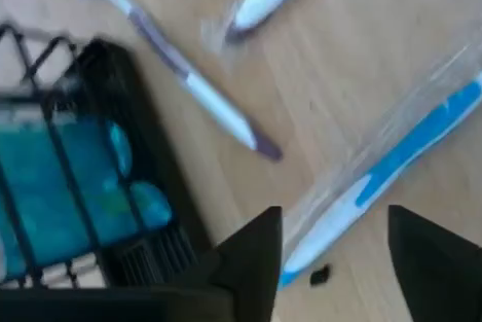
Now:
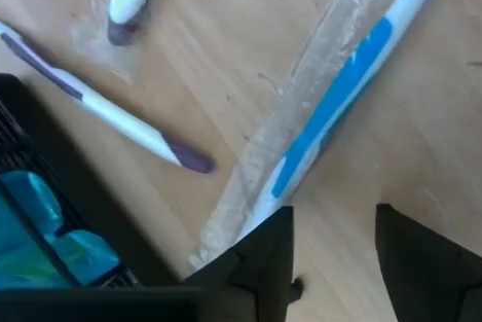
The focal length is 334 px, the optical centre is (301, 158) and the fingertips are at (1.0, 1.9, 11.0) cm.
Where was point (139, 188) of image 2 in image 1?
[205, 161]
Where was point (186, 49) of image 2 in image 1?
[287, 61]
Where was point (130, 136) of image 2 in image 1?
[216, 117]
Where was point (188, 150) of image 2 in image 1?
[266, 140]
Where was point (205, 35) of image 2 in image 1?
[306, 54]
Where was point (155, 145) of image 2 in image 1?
[239, 130]
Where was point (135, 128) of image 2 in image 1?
[227, 112]
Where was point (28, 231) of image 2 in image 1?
[111, 171]
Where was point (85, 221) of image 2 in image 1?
[159, 178]
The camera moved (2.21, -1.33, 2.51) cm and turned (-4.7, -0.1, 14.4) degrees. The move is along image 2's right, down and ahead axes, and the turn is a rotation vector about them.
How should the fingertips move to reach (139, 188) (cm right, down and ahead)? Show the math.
Match in image 1: (205, 161)
Lens distortion: small
Without the rotation = (205, 161) rotated by (4.7, 0.1, -14.4) degrees = (206, 158)
Parallax in x = 206 - 139 = 67 px
Pixels from centre = 206 - 301 = -95 px
Depth = (focal length × move right - pixels from centre × move ahead) / parallax = (334 × 2.21 - (-95) × 2.51) / 67 = (738.14 - (-238.45)) / 67 = 976.59 / 67 = 14.6 cm
Right of the camera = (x - centre x) × depth / focal length = (139 - 301) × 14.6 / 334 = -7.1 cm
Down from the camera = (y - centre y) × depth / focal length = (188 - 158) × 14.6 / 334 = 1.3 cm
From the fingertips = (right, down, depth) - fingertips = (-7.1, 1.3, 14.6) - (1.0, 1.9, 11.0) = (-8.1, -0.6, 3.6) cm
Between the fingers? no
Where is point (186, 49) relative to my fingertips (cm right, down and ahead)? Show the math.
Match in image 1: (287, 61)
Lens distortion: small
Without the rotation = (287, 61) rotated by (4.7, 0.1, -14.4) degrees = (259, 38)
Parallax in x = 259 - 186 = 73 px
Pixels from centre = 259 - 301 = -42 px
Depth = (focal length × move right - pixels from centre × move ahead) / parallax = (334 × 2.21 - (-42) × 2.51) / 73 = (738.14 - (-105.42)) / 73 = 843.56 / 73 = 11.6 cm
Right of the camera = (x - centre x) × depth / focal length = (186 - 301) × 11.6 / 334 = -4.0 cm
Down from the camera = (y - centre y) × depth / focal length = (49 - 158) × 11.6 / 334 = -3.8 cm
From the fingertips = (right, down, depth) - fingertips = (-4.0, -3.8, 11.6) - (1.0, 1.9, 11.0) = (-5.0, -5.7, 0.6) cm
Between the fingers? no
